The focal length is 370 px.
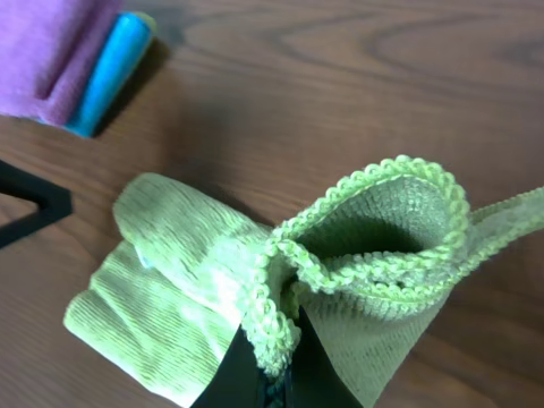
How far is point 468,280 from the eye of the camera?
0.668 feet

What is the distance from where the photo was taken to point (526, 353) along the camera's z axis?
183 mm

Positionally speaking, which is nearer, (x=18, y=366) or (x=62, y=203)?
(x=62, y=203)

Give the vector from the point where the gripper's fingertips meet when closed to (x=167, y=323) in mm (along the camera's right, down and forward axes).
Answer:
(-62, 37, 125)

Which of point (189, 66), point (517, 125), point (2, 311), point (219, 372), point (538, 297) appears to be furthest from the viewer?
point (189, 66)

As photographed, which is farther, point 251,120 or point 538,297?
point 251,120

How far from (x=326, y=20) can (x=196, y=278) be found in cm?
25.6

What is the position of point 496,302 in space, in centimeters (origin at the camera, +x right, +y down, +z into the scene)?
(12.0, 5.2, 19.6)

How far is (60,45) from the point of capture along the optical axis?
0.946ft

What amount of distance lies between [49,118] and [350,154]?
0.799 ft

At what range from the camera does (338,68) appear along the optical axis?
0.302m

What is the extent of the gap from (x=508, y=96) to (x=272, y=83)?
0.175 metres

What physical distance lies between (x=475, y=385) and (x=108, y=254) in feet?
0.802

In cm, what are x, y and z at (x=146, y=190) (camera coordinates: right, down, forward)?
(-8.9, -0.9, 25.9)

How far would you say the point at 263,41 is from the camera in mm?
339

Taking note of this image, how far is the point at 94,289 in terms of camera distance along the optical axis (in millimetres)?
244

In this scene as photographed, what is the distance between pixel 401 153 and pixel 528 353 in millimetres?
134

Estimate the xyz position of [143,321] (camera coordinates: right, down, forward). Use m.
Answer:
(-0.078, 0.071, 0.223)

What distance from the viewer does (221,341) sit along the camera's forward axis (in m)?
0.212

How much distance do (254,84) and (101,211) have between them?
0.539ft

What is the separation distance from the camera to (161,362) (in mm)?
211

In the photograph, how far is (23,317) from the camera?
0.262 m

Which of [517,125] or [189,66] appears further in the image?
[189,66]

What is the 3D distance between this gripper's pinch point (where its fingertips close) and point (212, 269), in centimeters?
13.3

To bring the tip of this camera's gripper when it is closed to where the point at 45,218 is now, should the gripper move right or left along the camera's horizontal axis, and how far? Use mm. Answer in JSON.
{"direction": "left", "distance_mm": 119}

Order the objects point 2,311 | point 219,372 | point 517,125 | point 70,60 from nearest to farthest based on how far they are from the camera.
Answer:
point 219,372 < point 517,125 < point 2,311 < point 70,60

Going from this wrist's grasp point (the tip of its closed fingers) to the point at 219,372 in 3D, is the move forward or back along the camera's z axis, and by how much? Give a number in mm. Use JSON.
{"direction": "back", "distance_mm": 29}
